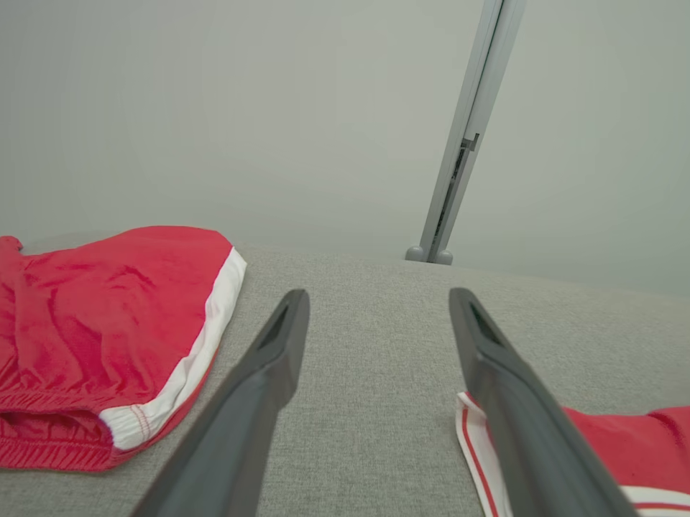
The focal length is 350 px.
**is the camera less than 10 cm away from point (267,371)
Answer yes or no.**
yes

**is the camera less than 30 cm away from point (640,133)
Answer yes or no.**
no

**is the camera less than 100 cm away from point (481,139)
Answer yes or no.**
yes

